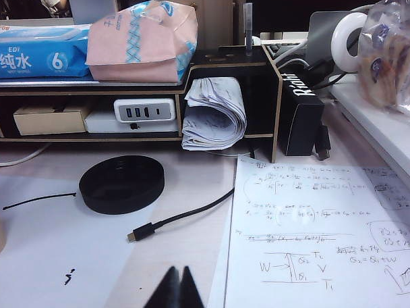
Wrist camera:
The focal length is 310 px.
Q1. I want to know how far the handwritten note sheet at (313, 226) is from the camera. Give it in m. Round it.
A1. About 0.32 metres.

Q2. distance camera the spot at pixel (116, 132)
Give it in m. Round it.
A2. About 0.43 metres.

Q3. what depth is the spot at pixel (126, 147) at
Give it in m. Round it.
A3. About 0.48 metres.

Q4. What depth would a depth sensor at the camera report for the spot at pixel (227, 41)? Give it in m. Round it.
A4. About 0.56 metres.

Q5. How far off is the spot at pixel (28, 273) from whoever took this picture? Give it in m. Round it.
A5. About 0.28 metres.

